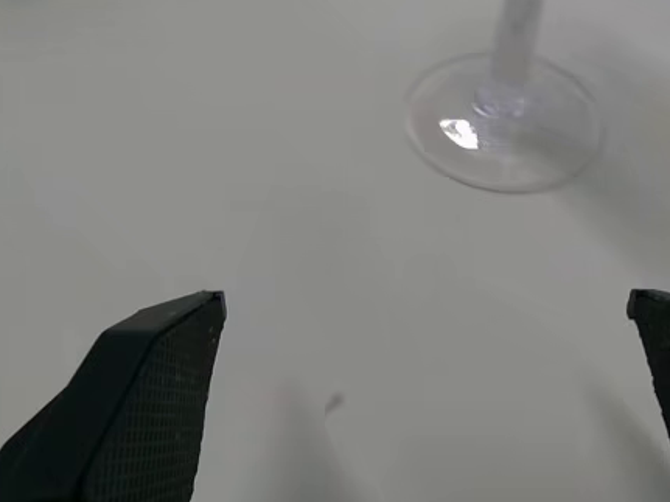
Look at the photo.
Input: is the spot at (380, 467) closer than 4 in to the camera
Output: Nope
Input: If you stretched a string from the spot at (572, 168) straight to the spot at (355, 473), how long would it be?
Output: 5 in
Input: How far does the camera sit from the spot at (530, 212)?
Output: 8 in
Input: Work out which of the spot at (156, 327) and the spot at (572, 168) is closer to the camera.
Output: The spot at (156, 327)
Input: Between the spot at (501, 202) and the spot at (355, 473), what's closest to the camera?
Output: The spot at (355, 473)
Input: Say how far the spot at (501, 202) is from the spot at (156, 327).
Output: 6 in
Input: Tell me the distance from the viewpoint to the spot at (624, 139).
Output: 8 in
